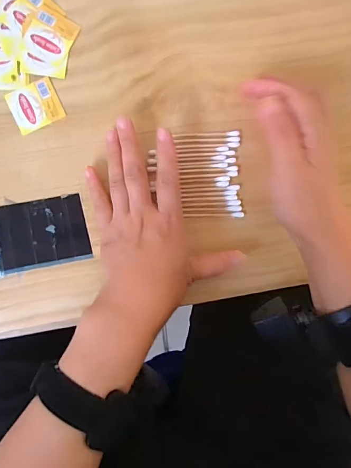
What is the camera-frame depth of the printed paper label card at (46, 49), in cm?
31.0
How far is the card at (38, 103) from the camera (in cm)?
31.3
